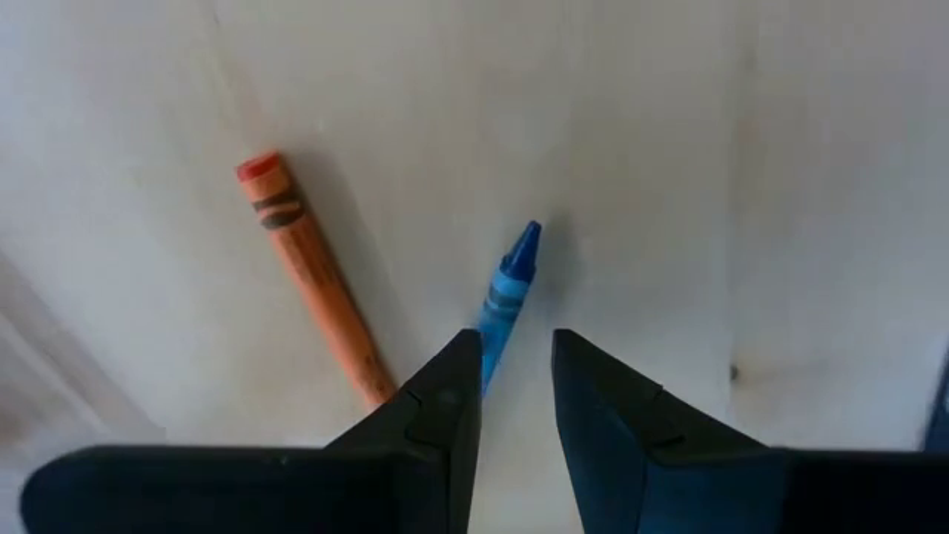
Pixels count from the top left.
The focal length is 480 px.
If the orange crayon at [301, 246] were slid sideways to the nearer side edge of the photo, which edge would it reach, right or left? left
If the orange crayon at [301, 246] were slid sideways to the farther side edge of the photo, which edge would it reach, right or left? right
